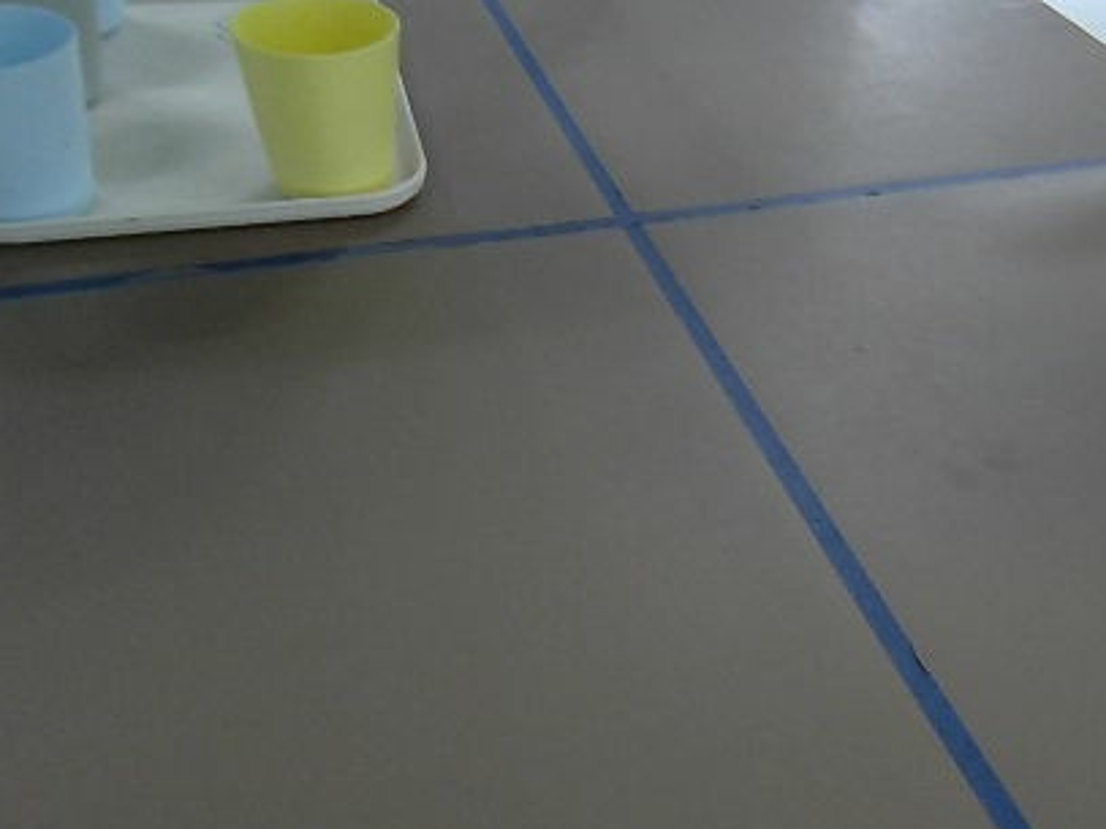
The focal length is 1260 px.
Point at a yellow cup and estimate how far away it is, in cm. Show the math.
Pixel: (316, 53)
Edge pixels: (248, 93), (395, 93)
Apparent size = 395 - 248 = 147 px
Physical size ≈ 6.5 cm
Depth = focal length * physical size / apparent size = 1260 * 6.5 / 147 = 55.7 cm
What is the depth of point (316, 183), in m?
0.605
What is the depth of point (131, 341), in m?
0.526
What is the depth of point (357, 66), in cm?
56.8
